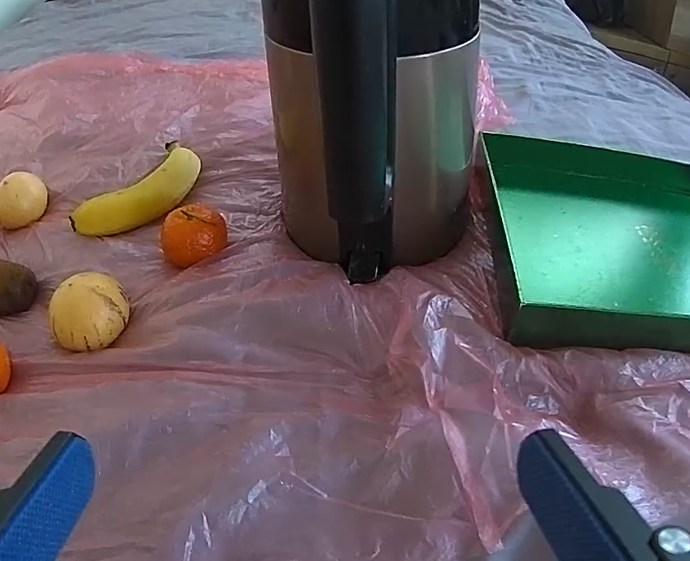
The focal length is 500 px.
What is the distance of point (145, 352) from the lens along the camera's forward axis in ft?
0.858

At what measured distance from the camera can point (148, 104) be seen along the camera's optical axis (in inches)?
19.42

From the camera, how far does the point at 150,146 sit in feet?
1.404

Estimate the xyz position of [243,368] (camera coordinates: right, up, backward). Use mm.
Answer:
(-53, -46, -256)

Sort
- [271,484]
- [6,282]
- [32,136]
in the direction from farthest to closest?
1. [32,136]
2. [6,282]
3. [271,484]

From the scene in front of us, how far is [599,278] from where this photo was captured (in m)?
0.321

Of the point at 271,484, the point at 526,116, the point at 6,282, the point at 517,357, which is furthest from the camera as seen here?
the point at 526,116

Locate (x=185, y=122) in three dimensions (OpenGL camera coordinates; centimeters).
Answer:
(-15.5, 15.6, -45.7)

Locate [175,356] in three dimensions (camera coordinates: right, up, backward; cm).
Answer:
(-9.2, -4.1, -26.0)

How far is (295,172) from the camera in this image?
1.064 feet

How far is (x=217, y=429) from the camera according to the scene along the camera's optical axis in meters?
0.227

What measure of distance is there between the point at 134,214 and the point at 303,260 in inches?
5.56

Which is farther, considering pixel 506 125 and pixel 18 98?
pixel 18 98

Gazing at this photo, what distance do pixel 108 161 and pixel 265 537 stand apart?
362 millimetres

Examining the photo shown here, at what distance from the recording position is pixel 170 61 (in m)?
0.607

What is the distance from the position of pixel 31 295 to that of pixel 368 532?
275mm

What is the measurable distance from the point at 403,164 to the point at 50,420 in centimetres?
24.4

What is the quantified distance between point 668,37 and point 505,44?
116.1 centimetres

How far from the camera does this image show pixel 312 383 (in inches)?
9.93

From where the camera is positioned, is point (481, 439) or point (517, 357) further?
point (517, 357)

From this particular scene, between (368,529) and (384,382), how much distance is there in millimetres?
80

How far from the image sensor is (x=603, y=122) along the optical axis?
1.679ft

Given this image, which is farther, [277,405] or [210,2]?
[210,2]
